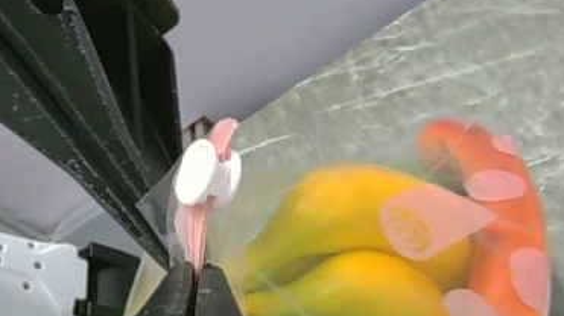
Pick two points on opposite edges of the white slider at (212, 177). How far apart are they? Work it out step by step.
Physical span ≈ 1.6 cm
Endpoints: (178, 166), (237, 186)
Span in the image = √((237 − 178)² + (186 − 166)²) = 62 px
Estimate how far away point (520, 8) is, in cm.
49.5
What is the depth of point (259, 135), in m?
0.637
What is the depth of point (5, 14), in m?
0.139
